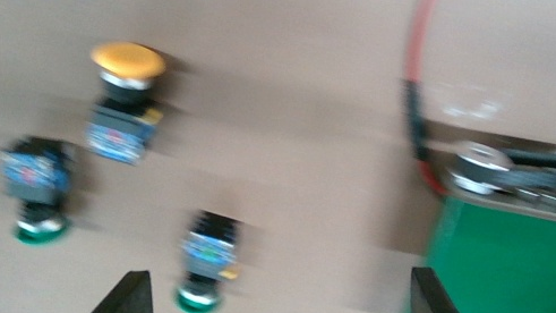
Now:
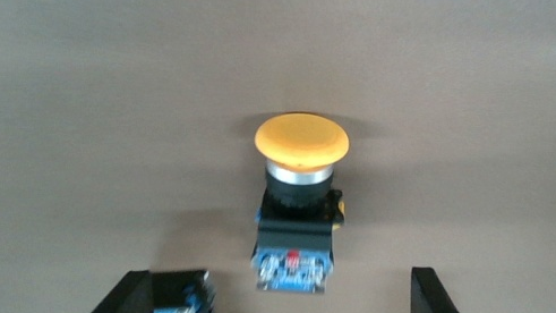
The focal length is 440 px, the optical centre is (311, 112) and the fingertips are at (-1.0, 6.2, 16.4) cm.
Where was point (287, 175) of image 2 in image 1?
[111, 78]
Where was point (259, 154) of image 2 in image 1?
[95, 63]
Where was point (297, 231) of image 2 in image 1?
[118, 118]
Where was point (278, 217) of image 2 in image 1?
[105, 105]
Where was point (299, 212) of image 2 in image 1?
[121, 106]
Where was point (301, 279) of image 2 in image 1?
[122, 153]
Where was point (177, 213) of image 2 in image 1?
[50, 99]
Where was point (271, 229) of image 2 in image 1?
[100, 113]
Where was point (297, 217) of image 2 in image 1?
[118, 108]
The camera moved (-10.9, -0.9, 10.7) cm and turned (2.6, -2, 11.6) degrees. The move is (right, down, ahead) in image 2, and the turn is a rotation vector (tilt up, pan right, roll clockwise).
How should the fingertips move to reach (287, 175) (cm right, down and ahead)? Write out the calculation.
In image 1: (111, 78)
Lens distortion: small
With the camera's turn undone = (111, 78) rotated by (-2.6, 2, -11.6) degrees = (129, 137)
Parallax in x = 129 - 287 = -158 px
Pixels from centre = 129 - 311 = -182 px
Depth = (focal length * move right - pixels from centre * move ahead) / parallax = (440 * (-10.9) - (-182) * 10.7) / (-158) = (-4796 - (-1947.4)) / (-158) = -2848.6 / (-158) = 18.0 cm
Right of the camera = (x - centre x) * depth / focal length = (287 - 311) * 18.0 / 440 = -1.0 cm
Down from the camera = (y - centre y) * depth / focal length = (175 - 112) * 18.0 / 440 = 2.6 cm
Offset = (right, down, depth) - fingertips = (-1.0, 2.6, 18.0) - (-1.0, 6.2, 16.4) = (0.0, -3.6, 1.6) cm
Between the fingers? no
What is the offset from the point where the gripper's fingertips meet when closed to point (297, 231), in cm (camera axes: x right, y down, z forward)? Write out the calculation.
In image 1: (118, 118)
Lens distortion: small
With the camera's turn undone = (118, 118) rotated by (-2.6, 2, -11.6) degrees = (142, 174)
Parallax in x = 142 - 297 = -155 px
Pixels from centre = 142 - 311 = -169 px
Depth = (focal length * move right - pixels from centre * move ahead) / parallax = (440 * (-10.9) - (-169) * 10.7) / (-155) = (-4796 - (-1808.3)) / (-155) = -2987.7 / (-155) = 19.3 cm
Right of the camera = (x - centre x) * depth / focal length = (297 - 311) * 19.3 / 440 = -0.6 cm
Down from the camera = (y - centre y) * depth / focal length = (231 - 112) * 19.3 / 440 = 5.2 cm
Offset = (right, down, depth) - fingertips = (-0.6, 5.2, 19.3) - (-1.0, 6.2, 16.4) = (0.4, -1.0, 2.9) cm
Between the fingers? no
